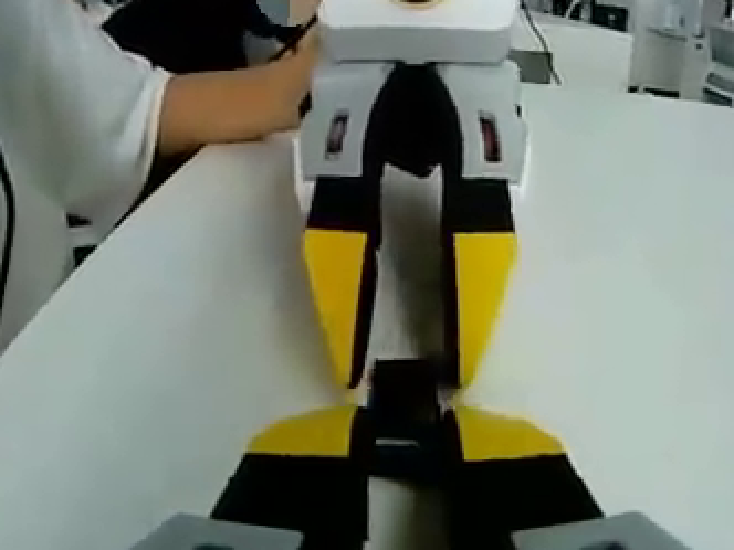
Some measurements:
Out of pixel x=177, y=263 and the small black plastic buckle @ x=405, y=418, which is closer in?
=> The small black plastic buckle @ x=405, y=418.
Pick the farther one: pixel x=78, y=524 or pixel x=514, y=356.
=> Pixel x=514, y=356.
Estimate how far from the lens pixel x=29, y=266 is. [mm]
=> 273 mm.
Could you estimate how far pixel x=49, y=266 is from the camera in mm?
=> 296 mm.
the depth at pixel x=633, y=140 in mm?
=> 380 mm.
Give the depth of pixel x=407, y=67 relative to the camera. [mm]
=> 182 mm.
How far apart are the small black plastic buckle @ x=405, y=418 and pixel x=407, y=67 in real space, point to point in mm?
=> 139 mm.
